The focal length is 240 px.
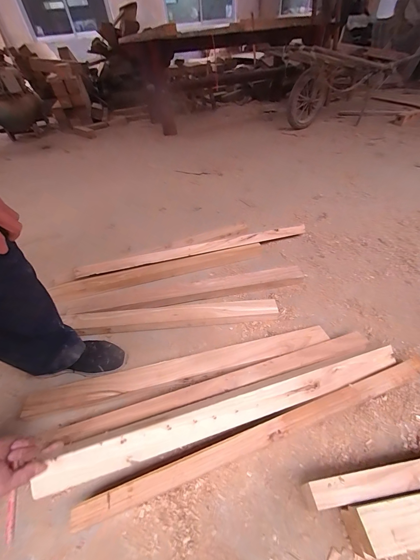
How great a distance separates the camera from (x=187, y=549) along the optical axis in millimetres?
445

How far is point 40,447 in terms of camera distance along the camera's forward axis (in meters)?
0.487

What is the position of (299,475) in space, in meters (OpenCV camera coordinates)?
(0.187, 0.412, 0.503)

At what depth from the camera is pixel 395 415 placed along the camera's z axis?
0.562 metres

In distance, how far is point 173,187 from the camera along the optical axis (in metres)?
1.679

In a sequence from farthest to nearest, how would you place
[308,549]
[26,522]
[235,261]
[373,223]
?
1. [373,223]
2. [235,261]
3. [26,522]
4. [308,549]

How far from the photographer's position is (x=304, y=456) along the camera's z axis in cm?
52.5

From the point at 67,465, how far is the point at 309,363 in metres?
0.561

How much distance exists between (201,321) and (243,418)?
12.51 inches

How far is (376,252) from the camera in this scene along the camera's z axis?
38.66 inches

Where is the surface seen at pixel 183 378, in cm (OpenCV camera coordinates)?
(-7.2, 26.4, 63.9)

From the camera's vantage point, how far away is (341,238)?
1.058 metres

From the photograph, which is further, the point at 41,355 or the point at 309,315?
the point at 309,315

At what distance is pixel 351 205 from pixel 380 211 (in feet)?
0.480

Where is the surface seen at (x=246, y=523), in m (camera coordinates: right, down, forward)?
(0.071, 0.472, 0.463)

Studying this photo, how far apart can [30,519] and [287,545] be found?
0.508 m

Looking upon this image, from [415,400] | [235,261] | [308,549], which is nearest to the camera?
[308,549]

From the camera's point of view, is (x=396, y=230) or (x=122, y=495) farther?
(x=396, y=230)

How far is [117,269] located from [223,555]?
0.825 m

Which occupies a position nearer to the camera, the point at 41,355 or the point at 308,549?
the point at 308,549

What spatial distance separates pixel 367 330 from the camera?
2.388 ft

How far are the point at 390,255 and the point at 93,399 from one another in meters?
1.156

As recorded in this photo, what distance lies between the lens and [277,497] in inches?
19.02
